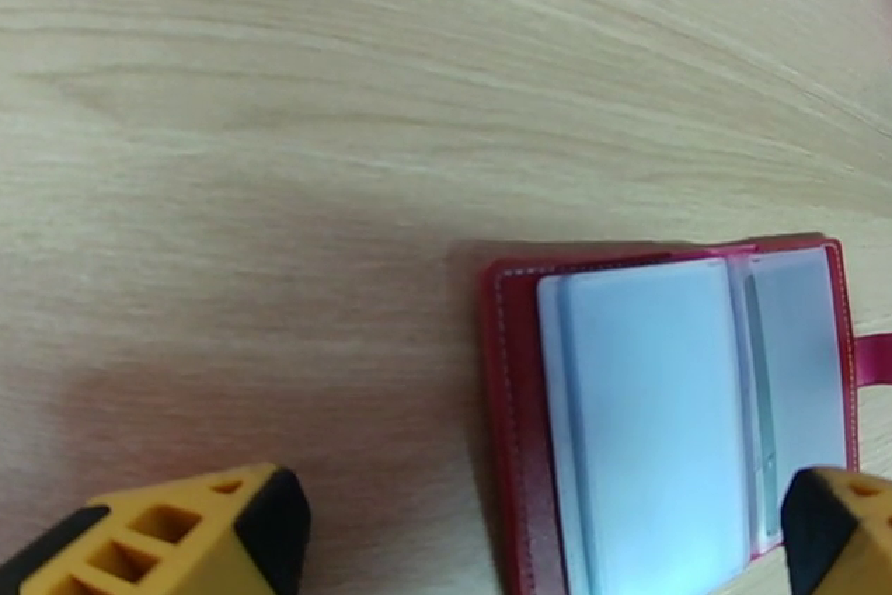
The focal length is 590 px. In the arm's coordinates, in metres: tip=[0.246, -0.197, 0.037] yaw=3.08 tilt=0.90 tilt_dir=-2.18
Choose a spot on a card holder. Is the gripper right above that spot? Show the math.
Card holder: at (640, 395)
Spot straight below the gripper: (459, 476)
Offset right in the picture ≈ 0.043 m
Offset up in the picture ≈ 0.018 m
Picture right, in the arm's axes = (cos(yaw), sin(yaw)) = (cos(3.08), sin(3.08)) = (-0.998, 0.062)
Picture up, in the arm's axes = (-sin(yaw), cos(yaw)) = (-0.062, -0.998)
Move = offset right × picture right + offset up × picture up = 0.043 × (-0.998, 0.062) + 0.018 × (-0.062, -0.998) = (-0.044, -0.015) m
Target = tip + move = (0.246, -0.197) + (-0.044, -0.015) = (0.202, -0.212) m
Distance to move = √((-0.044)² + (-0.015)²) = 0.046 m
Lined up (within 0.02 m)? 0.046 ≥ 0.02, so no
